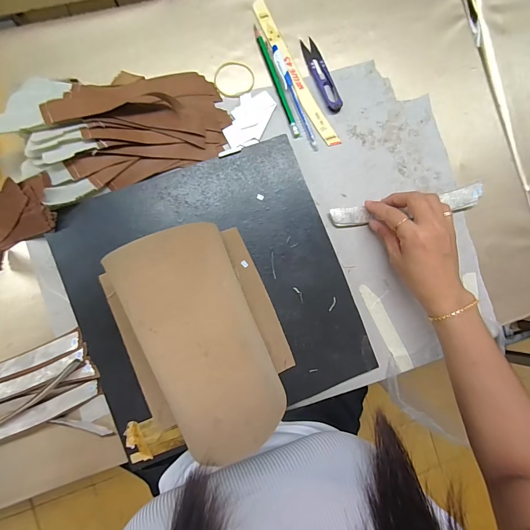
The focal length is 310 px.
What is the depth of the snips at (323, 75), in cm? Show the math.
Opposite edges: (301, 40), (334, 113)
True span across the view ≈ 10.3 cm
Apparent span = √((334 - 301)² + (113 - 40)²) = 80 px
Distance = focal length × true span / apparent span = 310 × 10.3 / 80 = 39.9 cm
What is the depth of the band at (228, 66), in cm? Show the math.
Opposite edges: (213, 79), (255, 79)
True span across the view ≈ 5.2 cm
Apparent span = 255 - 213 = 42 px
Distance = focal length × true span / apparent span = 310 × 5.2 / 42 = 38.4 cm
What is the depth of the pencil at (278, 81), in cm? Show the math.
Opposite edges: (254, 25), (298, 137)
True span across the view ≈ 15.3 cm
Apparent span = √((298 - 254)² + (137 - 25)²) = 120 px
Distance = focal length × true span / apparent span = 310 × 15.3 / 120 = 39.5 cm
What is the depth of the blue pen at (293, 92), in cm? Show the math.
Opposite edges: (272, 45), (316, 151)
True span across the view ≈ 14.4 cm
Apparent span = √((316 - 272)² + (151 - 45)²) = 115 px
Distance = focal length × true span / apparent span = 310 × 14.4 / 115 = 38.8 cm
